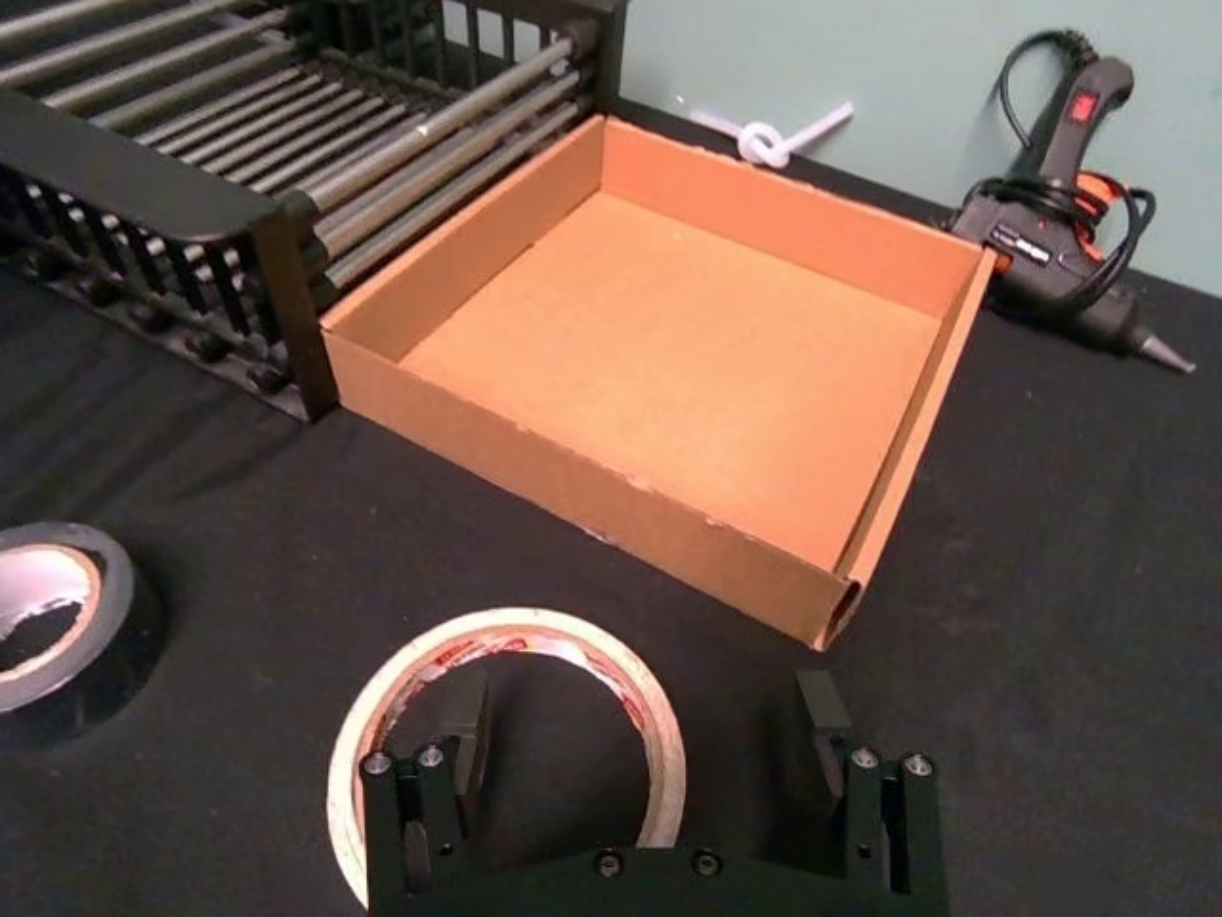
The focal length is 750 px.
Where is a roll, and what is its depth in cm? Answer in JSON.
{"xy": [65, 686], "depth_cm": 19.1}
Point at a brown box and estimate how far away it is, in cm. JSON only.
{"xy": [690, 348], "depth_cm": 32.5}
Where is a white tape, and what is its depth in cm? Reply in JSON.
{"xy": [541, 631], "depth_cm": 22.4}
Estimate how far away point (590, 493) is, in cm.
24.2
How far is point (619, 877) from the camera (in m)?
0.118
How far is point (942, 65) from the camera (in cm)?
37.8
